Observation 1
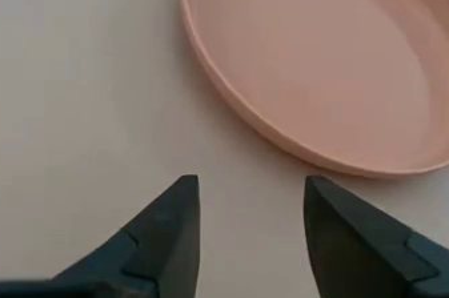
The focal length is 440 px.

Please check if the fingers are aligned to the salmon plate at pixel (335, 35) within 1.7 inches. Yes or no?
No
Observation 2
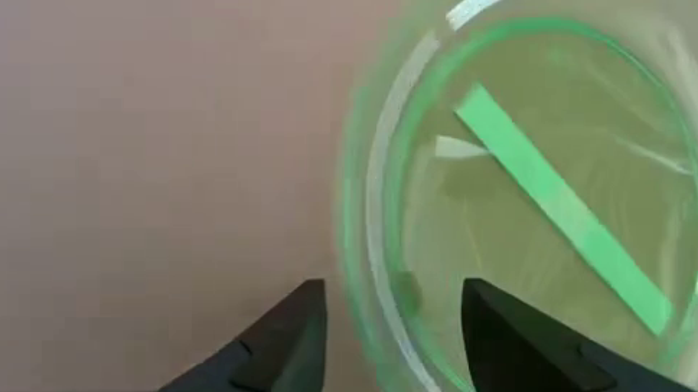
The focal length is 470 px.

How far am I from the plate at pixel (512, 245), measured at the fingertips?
1.7 inches
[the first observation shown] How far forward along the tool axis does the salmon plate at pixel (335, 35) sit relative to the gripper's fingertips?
6.5 inches
